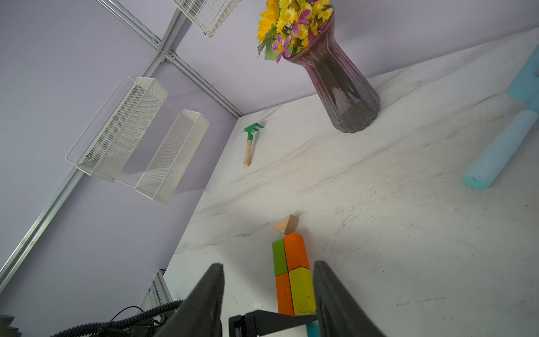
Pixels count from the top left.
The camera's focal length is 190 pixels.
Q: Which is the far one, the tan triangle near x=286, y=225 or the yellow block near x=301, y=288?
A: the tan triangle
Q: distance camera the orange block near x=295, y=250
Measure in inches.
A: 13.9 inches
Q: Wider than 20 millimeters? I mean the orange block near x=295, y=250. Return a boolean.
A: true
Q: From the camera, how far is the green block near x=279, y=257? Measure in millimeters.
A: 371 millimeters
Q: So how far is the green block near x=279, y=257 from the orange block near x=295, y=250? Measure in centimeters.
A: 3.8 centimeters
